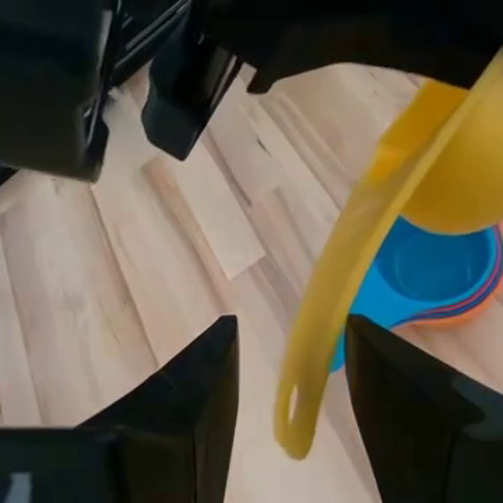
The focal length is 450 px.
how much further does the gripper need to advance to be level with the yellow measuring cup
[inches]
approximately 0.5 in
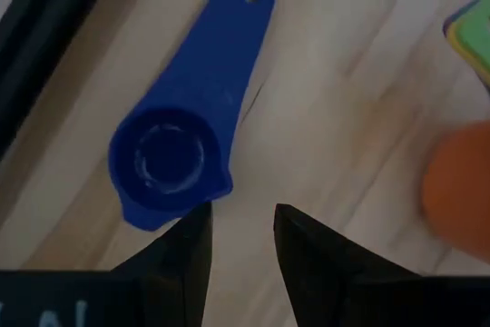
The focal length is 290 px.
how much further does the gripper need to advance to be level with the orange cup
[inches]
approximately 1.7 in
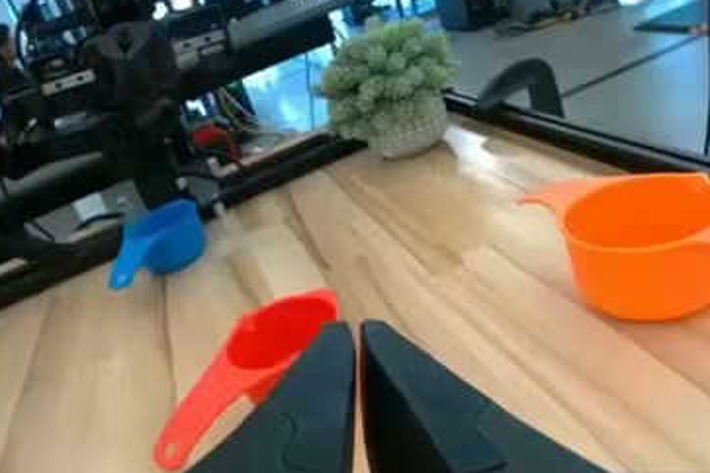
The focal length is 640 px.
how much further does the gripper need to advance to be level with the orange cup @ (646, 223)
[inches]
approximately 10.3 in
